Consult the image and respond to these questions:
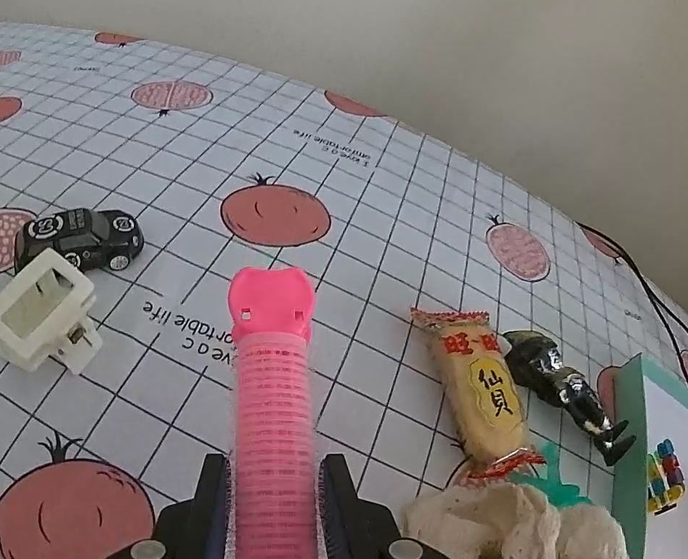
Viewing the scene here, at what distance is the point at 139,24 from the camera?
0.50 metres

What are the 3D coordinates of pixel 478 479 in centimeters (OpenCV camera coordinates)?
(7.3, 9.9, 20.8)

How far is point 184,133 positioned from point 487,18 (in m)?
0.34

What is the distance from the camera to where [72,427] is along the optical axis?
0.526ft

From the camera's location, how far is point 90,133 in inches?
11.68

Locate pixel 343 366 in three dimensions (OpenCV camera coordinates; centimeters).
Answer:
(0.0, 4.4, 22.7)

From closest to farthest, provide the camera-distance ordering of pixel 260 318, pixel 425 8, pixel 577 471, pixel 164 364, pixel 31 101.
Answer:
pixel 260 318, pixel 164 364, pixel 577 471, pixel 31 101, pixel 425 8

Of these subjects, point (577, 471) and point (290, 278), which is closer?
point (290, 278)

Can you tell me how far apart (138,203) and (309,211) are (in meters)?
0.11

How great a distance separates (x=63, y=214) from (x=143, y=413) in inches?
4.50

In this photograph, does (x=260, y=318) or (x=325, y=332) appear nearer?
(x=260, y=318)

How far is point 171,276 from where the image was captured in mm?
230

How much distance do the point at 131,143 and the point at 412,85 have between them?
1.066 ft

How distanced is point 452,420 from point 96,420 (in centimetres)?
17.8

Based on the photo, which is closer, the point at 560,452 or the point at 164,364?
the point at 164,364

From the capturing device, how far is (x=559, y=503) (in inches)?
7.73

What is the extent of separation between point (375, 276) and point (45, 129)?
0.28 meters

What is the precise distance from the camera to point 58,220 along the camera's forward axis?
197 mm

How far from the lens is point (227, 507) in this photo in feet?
0.34

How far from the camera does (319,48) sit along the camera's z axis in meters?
0.48

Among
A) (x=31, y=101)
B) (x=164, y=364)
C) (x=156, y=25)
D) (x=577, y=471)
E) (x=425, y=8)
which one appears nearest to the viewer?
(x=164, y=364)

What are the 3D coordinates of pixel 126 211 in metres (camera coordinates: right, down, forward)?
(-0.132, -0.046, 0.252)

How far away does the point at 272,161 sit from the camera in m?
0.33
